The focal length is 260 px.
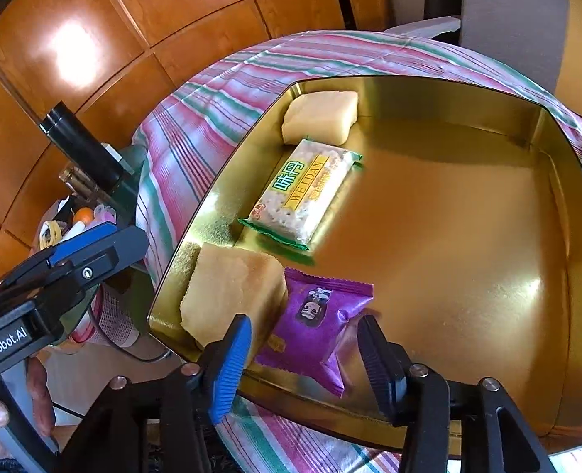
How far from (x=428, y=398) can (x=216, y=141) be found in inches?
13.71

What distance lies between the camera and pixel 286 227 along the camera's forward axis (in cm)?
18.1

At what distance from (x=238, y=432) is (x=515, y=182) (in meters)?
0.291

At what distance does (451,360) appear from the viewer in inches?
4.54

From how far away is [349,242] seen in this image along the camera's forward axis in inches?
7.06

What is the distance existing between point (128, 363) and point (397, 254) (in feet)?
3.545

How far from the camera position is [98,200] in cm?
41.1

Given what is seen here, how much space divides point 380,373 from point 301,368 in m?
0.061

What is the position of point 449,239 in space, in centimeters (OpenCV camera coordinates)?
(11.0, 0.1, 15.3)

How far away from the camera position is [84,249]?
3.48 inches

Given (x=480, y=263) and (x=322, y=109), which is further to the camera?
(x=322, y=109)

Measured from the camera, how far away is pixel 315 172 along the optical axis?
7.70 inches

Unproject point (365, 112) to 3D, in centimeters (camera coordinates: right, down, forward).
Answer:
(7.7, -13.4, 24.2)

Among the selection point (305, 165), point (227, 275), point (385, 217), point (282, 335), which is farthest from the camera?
point (305, 165)

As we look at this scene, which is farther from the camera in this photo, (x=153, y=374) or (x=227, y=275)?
(x=153, y=374)

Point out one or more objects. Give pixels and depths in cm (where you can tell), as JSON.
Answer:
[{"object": "yellow cake", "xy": [321, 116], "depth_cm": 21.6}, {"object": "green-edged cracker packet", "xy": [301, 194], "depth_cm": 18.9}, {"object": "gold tray", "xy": [575, 253]}, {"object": "purple snack packet", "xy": [317, 328], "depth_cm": 12.1}]

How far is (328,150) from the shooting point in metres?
0.207

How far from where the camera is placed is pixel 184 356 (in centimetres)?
11.5
